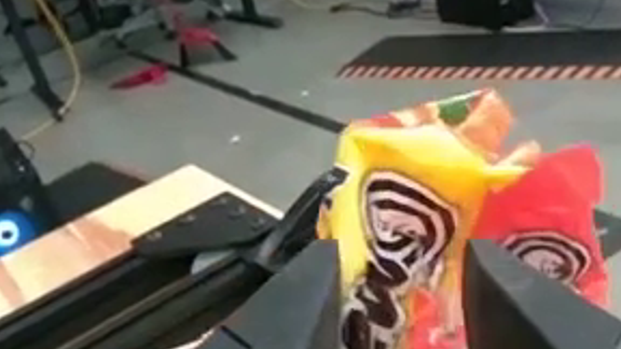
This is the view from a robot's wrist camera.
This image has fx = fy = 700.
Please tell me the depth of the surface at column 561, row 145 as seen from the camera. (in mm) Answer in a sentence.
From where the picture was taken, the surface at column 561, row 145 is about 2099 mm away.
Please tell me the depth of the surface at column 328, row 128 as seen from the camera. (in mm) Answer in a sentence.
From where the picture was taken, the surface at column 328, row 128 is about 2706 mm away.
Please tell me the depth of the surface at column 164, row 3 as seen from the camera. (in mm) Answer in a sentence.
From where the picture was taken, the surface at column 164, row 3 is about 4258 mm away.
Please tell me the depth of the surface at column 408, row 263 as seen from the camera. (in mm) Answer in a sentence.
From where the picture was taken, the surface at column 408, row 263 is about 112 mm away.
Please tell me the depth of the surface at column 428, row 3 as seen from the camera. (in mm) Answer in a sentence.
From where the picture was taken, the surface at column 428, row 3 is about 3783 mm away.
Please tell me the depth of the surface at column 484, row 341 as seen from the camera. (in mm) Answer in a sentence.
From where the picture was taken, the surface at column 484, row 341 is about 94 mm away.
